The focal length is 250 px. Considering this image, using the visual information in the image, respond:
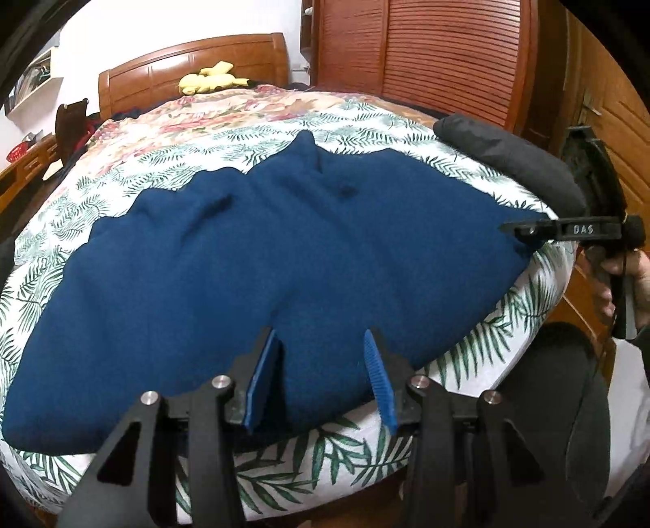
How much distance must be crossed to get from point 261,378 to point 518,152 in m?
0.519

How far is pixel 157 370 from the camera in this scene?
0.105 m

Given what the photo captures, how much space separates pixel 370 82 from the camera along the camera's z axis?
3.305 feet

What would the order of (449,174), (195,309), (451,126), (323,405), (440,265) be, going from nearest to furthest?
(323,405), (195,309), (440,265), (449,174), (451,126)

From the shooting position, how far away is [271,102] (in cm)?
94.3

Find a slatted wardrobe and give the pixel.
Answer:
(427, 53)

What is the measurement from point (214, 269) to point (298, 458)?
0.417 feet

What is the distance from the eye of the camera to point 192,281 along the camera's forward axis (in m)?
0.144

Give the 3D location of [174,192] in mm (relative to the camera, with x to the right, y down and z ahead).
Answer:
(-180, -95, 256)

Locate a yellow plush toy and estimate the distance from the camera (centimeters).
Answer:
(211,81), 117.8 centimeters

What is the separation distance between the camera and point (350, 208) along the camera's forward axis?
20.9cm

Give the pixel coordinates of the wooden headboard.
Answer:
(183,65)

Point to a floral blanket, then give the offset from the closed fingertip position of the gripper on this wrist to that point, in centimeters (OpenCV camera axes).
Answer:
(183,118), offset (-67.3, -77.0, 77.5)

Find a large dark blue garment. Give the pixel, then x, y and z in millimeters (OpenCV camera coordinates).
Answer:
[284, 244], at (-26, -18, 174)

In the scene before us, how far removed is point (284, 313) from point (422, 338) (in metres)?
0.079

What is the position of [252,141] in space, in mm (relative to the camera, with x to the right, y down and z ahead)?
(-160, -298, 506)

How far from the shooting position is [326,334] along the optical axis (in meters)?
0.127

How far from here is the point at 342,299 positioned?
14.2 cm

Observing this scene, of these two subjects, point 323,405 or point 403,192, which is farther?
point 403,192

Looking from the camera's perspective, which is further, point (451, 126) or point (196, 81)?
point (196, 81)

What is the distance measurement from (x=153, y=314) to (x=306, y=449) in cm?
12.0

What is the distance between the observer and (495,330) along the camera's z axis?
175 mm
